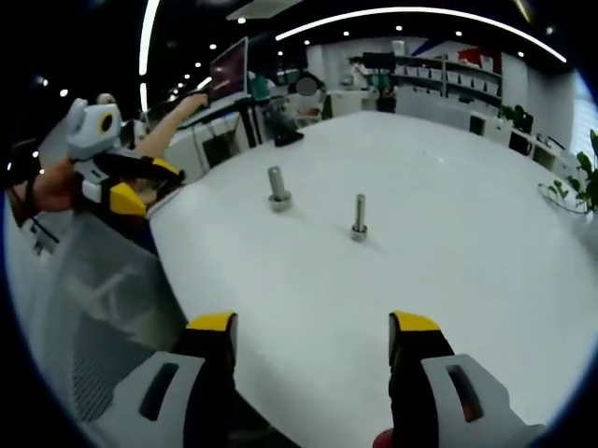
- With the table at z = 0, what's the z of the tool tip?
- 48 millimeters.
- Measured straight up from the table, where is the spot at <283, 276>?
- 0 millimeters.
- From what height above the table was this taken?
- 176 millimeters.
